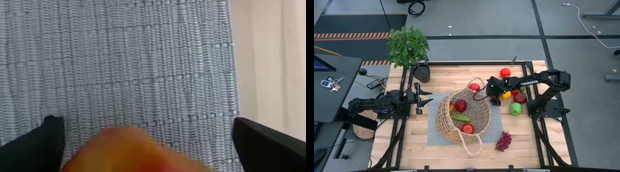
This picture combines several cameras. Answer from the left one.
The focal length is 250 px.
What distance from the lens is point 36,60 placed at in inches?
4.15

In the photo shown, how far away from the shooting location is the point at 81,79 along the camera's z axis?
109 mm

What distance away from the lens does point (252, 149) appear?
9.6cm

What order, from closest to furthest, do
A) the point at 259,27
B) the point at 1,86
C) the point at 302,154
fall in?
the point at 302,154 < the point at 1,86 < the point at 259,27

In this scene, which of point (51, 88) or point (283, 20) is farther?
point (283, 20)

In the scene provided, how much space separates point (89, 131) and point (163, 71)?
0.142 feet

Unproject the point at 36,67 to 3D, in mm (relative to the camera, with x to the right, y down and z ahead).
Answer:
(-51, -8, 105)

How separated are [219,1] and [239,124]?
0.06 metres

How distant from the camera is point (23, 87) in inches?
4.11

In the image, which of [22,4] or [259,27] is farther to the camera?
[259,27]

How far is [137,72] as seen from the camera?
115 millimetres

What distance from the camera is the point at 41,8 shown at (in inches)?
4.16

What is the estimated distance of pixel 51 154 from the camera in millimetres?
85

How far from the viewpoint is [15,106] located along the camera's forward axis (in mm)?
104

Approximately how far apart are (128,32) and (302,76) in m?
0.09

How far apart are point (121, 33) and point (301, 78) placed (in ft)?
0.30

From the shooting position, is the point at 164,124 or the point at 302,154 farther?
the point at 164,124

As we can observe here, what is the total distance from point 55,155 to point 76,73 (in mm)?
37

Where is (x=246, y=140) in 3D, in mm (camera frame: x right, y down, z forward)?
(35, 21, 100)

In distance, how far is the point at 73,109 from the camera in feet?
0.36

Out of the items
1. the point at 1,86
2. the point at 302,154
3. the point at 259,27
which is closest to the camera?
the point at 302,154

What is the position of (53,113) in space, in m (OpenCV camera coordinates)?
(-0.044, 0.012, 0.107)
